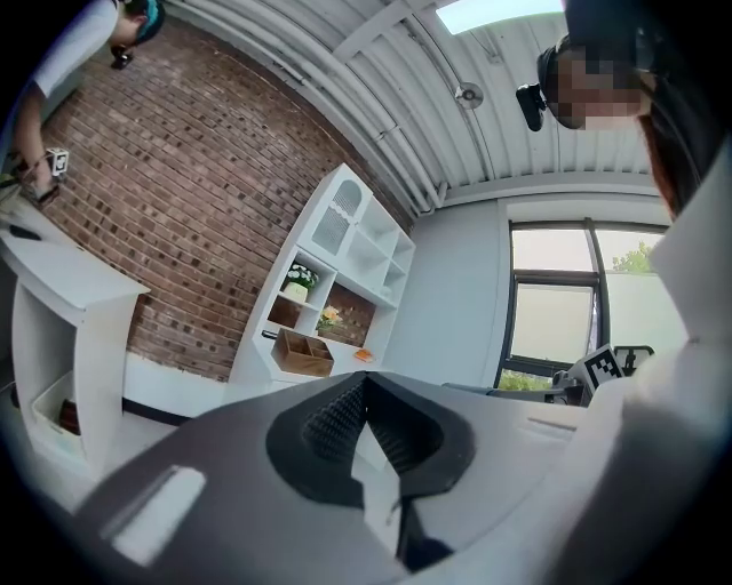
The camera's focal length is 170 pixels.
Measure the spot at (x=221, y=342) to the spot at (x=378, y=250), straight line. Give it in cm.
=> 122.4 centimetres
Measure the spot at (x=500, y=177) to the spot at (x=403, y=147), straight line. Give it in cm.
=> 122.8 centimetres
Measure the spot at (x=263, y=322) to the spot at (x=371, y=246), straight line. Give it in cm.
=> 88.9 centimetres
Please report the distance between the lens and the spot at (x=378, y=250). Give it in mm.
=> 1302 millimetres
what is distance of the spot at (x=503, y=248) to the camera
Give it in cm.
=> 135.5 centimetres
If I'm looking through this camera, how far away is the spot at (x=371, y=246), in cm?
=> 127.3 centimetres
